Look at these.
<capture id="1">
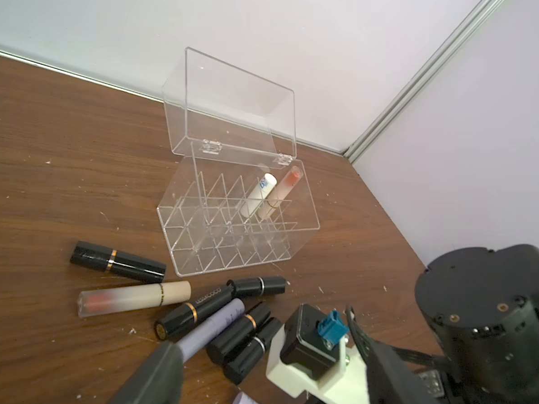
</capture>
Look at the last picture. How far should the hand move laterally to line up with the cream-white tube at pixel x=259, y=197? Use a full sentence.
The left-right offset of the cream-white tube at pixel x=259, y=197 with respect to the end effector is 1.5cm to the left.
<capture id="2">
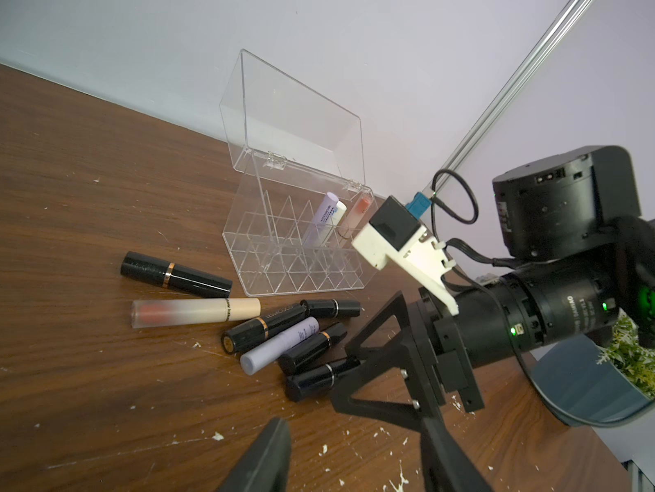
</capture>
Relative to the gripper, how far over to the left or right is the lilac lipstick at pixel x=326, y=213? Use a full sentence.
The lateral move that lines the hand up with the lilac lipstick at pixel x=326, y=213 is 3.4cm to the left.
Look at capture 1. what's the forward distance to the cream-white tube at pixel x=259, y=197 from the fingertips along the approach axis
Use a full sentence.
Looking down the gripper's axis, the fingertips are behind the cream-white tube at pixel x=259, y=197 by 30.6cm.
